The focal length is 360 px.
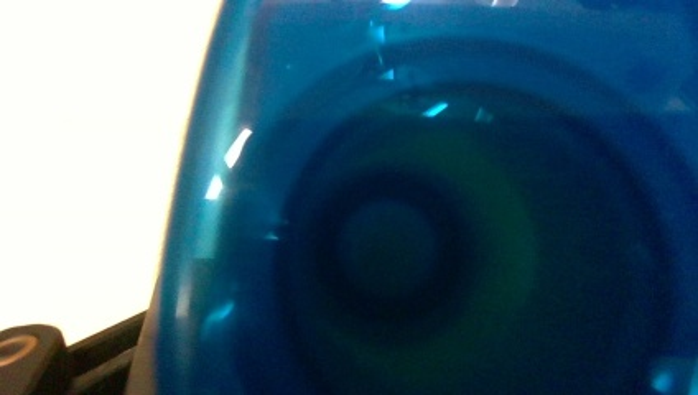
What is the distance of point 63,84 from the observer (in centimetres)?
20.3

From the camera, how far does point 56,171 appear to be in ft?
0.642

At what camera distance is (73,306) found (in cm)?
18.5

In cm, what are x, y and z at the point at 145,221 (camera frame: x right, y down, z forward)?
(-10.8, 1.2, 18.9)

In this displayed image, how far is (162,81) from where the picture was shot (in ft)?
0.652

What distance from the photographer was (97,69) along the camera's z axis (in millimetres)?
202

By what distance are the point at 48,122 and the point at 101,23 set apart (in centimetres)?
6.4

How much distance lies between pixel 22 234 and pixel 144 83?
105 millimetres

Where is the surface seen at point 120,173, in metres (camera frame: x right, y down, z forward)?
(-0.124, -0.013, 0.193)

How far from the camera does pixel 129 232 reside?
0.619 ft

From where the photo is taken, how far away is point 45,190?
0.640 ft

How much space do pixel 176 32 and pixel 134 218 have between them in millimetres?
107

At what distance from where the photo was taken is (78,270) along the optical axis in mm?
188

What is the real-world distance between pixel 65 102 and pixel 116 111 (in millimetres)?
32

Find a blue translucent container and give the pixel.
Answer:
(428, 231)
